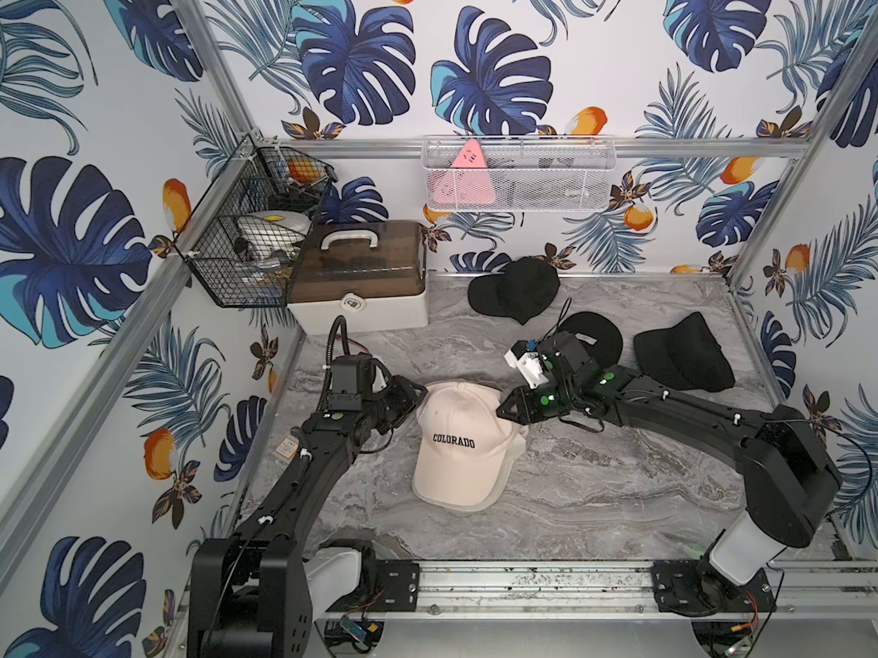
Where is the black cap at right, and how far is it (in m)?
(687, 354), 1.030 m
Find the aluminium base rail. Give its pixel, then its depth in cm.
(806, 590), 77.4 cm
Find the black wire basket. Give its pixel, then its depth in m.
(247, 247), 0.853 m
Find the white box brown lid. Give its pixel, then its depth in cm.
(349, 274), 112.6 cm
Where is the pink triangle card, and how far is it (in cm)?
(467, 182), 90.5 cm
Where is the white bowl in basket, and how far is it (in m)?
(280, 235), 0.818 m
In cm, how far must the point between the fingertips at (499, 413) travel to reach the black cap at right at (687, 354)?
49.4
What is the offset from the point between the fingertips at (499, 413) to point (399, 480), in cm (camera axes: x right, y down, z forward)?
-20.3, 14.6, 5.4
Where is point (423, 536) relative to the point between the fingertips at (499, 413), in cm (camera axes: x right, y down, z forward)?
-14.2, 22.8, -1.1
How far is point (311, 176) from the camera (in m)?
0.975
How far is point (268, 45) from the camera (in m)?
0.806
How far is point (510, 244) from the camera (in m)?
1.190
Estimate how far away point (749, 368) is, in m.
1.062
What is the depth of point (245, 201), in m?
0.941
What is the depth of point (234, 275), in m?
0.832
